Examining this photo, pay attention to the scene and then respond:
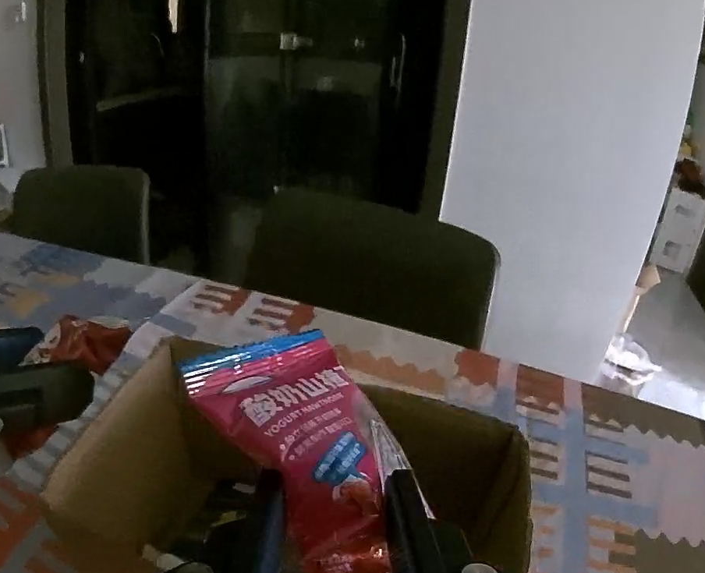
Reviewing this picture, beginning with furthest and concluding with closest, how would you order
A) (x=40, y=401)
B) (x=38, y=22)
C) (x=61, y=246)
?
(x=38, y=22), (x=61, y=246), (x=40, y=401)

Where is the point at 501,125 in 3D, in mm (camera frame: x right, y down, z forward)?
(380, -422, 1157)

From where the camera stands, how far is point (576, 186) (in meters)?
1.16

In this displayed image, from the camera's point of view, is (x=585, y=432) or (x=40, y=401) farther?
(x=585, y=432)

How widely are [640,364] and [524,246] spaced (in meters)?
0.64

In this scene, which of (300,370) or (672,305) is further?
(672,305)

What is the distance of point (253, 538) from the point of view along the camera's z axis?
8.1cm

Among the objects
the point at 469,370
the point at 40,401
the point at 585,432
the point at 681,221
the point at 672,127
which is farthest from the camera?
the point at 681,221

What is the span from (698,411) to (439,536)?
2173mm

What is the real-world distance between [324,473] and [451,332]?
0.54m

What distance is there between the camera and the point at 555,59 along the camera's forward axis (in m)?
1.03

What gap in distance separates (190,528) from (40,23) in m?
1.95

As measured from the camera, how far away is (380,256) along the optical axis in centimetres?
66.4

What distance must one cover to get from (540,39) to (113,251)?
3.525 ft

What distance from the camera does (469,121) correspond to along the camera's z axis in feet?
3.86

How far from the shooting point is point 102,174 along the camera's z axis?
79.3cm

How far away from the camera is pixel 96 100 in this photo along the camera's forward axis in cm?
168.1

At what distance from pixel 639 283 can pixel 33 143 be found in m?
2.47

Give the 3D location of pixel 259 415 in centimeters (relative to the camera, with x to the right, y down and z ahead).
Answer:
(-2.2, 3.0, 11.1)

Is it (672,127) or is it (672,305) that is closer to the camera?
(672,127)

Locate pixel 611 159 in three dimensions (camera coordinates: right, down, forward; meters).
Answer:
(0.667, -0.350, 1.096)

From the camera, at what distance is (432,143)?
1225mm

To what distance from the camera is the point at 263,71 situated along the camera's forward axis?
54.53 inches
